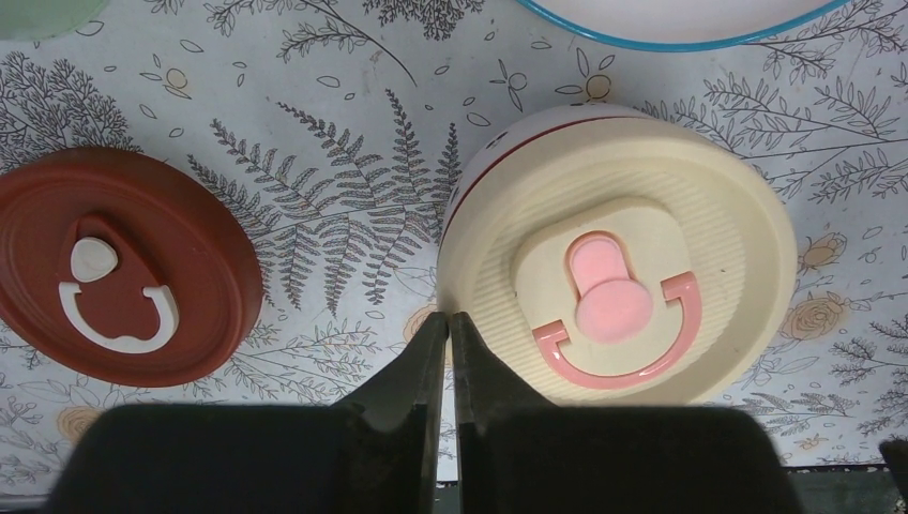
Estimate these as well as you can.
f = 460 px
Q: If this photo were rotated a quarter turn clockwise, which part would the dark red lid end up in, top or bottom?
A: top
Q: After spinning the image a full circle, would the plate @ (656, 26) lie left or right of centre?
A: right
